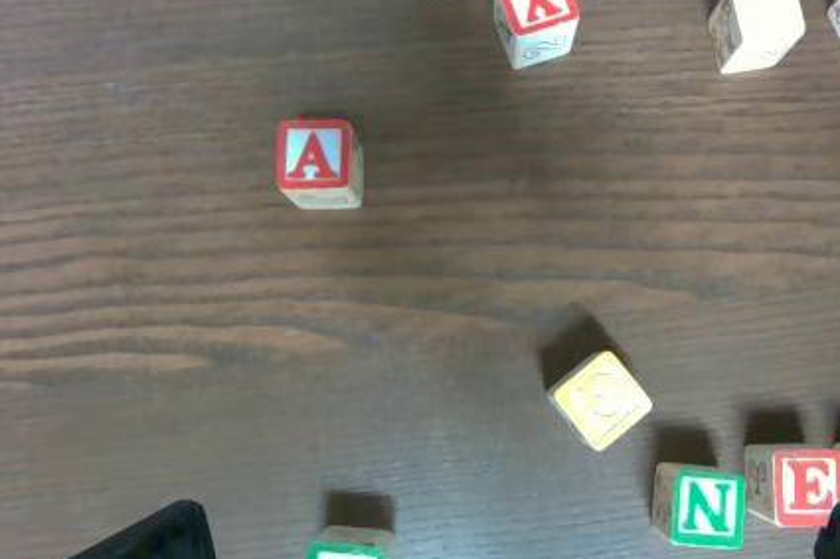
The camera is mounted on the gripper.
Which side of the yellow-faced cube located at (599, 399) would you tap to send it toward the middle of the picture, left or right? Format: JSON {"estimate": "right"}
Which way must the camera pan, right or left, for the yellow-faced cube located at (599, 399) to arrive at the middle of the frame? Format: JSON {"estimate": "right"}
